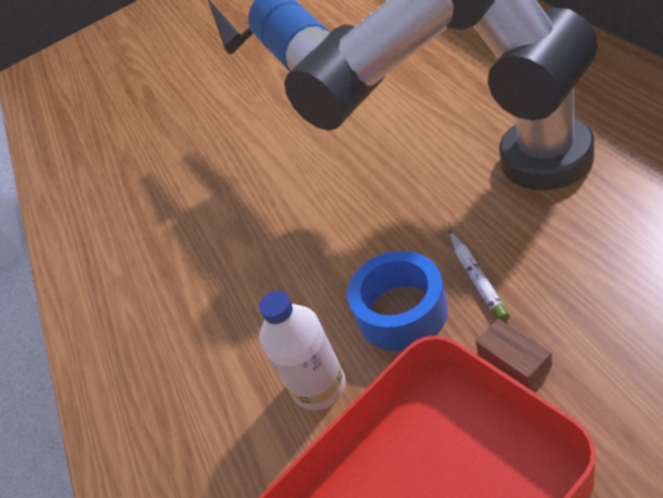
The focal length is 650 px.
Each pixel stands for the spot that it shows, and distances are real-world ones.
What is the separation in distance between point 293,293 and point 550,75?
0.386 m

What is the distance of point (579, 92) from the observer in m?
0.929

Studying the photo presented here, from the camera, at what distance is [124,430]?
75.4cm

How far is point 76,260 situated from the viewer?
0.985 metres

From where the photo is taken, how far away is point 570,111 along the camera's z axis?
0.775 meters

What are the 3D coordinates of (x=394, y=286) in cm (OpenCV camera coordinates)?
(7.4, 4.4, 78.5)

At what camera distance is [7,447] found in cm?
172.2

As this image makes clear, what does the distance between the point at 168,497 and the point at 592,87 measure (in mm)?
762

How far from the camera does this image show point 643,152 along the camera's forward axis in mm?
824

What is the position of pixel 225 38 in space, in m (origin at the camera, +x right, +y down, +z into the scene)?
(-0.148, -0.294, 0.907)

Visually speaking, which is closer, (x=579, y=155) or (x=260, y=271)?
(x=579, y=155)

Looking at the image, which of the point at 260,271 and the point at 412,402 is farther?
the point at 260,271

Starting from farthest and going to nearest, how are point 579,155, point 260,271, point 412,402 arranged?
1. point 260,271
2. point 579,155
3. point 412,402

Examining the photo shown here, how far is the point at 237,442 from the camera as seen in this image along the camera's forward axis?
70.5 cm

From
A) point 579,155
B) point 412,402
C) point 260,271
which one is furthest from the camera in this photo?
point 260,271

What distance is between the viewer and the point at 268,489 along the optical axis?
606 millimetres

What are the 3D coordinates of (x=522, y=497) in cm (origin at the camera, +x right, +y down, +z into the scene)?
(16.9, 22.1, 59.1)

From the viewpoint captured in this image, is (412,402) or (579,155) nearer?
(412,402)

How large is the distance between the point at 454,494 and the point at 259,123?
2.273 ft

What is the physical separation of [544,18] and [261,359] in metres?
0.492

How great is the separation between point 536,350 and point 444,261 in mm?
173

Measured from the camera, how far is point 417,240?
0.828 meters

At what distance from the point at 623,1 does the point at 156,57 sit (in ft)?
2.892
